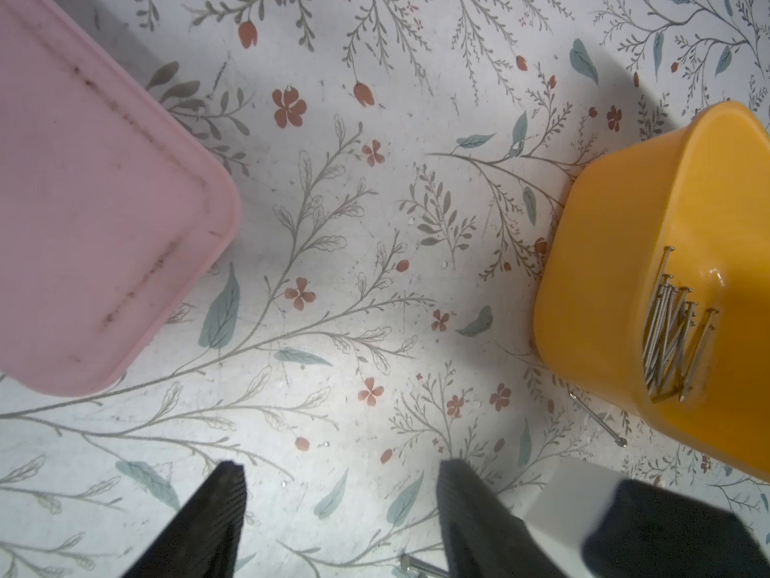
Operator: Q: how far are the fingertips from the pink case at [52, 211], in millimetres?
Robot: 110
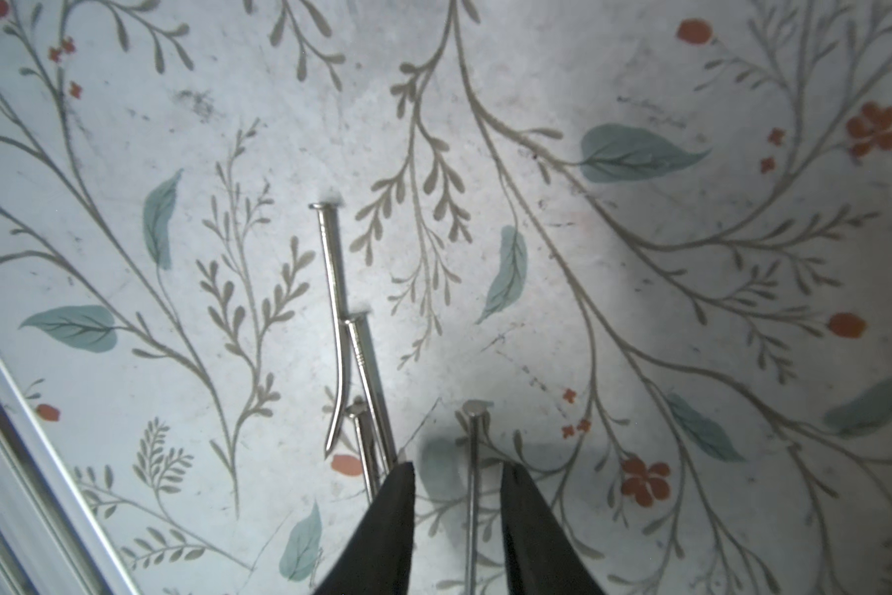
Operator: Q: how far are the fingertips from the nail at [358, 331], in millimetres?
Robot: 50
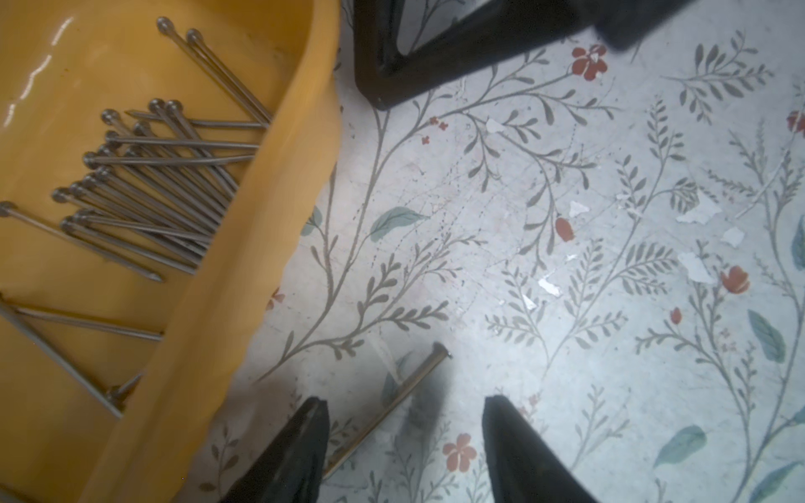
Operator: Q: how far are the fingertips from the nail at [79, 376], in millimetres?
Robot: 131
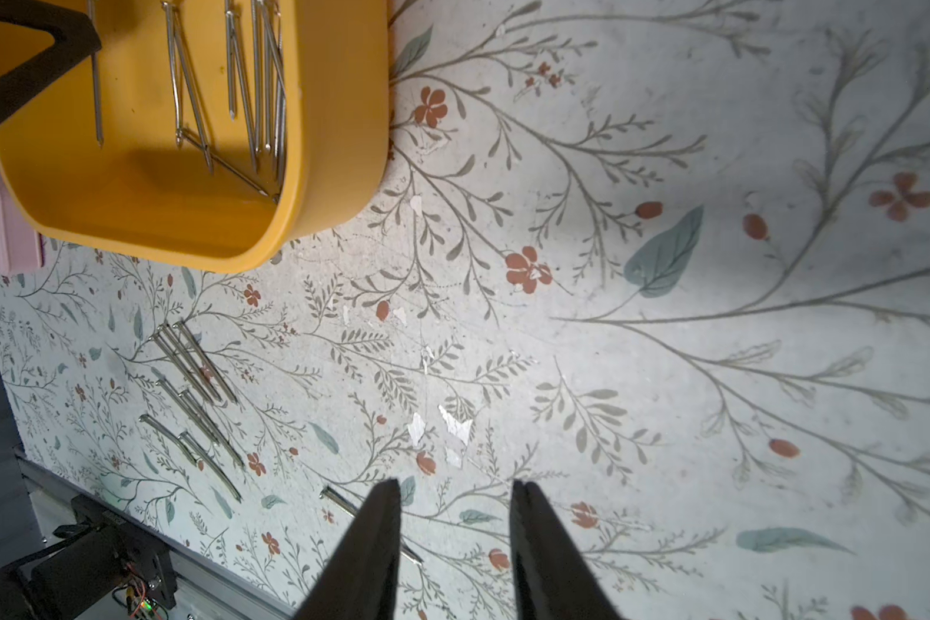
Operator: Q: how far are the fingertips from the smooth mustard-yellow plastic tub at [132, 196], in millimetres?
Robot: 293
